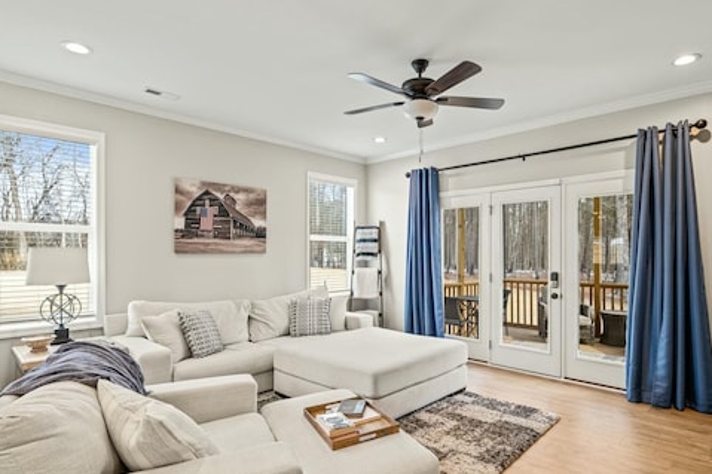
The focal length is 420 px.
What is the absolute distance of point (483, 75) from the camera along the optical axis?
3.34 metres

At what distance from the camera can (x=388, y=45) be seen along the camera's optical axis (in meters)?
2.90

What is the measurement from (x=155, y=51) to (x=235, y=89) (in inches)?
30.0

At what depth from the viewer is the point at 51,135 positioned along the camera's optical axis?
3.82 metres

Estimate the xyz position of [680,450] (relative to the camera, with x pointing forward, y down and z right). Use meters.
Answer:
(2.58, 1.43, 2.16)

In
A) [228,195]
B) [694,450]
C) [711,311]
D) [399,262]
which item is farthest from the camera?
[399,262]

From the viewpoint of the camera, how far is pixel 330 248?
19.5 ft

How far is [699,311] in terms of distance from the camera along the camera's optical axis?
3.20m

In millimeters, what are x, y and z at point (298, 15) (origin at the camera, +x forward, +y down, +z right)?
(2611, -1320, -333)

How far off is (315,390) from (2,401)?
2168 mm

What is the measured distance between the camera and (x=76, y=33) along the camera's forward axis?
293 centimetres

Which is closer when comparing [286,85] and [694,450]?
[694,450]

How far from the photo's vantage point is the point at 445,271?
5343 millimetres

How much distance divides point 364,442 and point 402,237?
4.00 metres

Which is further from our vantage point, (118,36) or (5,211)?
(5,211)

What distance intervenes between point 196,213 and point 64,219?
1.10 m

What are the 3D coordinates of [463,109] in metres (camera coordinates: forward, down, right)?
(4.09, -1.24, 1.06)

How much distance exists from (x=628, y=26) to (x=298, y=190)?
3.88 metres

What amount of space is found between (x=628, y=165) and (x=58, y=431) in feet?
14.5

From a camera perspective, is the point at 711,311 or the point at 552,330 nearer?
the point at 711,311

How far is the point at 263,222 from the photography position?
5.12 metres

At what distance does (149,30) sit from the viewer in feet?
9.37

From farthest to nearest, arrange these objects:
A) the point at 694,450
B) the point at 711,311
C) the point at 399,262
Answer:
1. the point at 399,262
2. the point at 711,311
3. the point at 694,450
